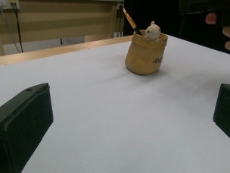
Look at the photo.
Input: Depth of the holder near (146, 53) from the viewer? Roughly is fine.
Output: 33 centimetres
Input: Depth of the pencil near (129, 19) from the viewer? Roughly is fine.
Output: 31 centimetres
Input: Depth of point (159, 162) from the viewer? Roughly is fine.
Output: 18 centimetres
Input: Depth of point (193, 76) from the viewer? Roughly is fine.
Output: 37 centimetres
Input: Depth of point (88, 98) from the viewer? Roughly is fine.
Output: 26 centimetres
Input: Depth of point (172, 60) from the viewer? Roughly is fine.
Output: 45 centimetres
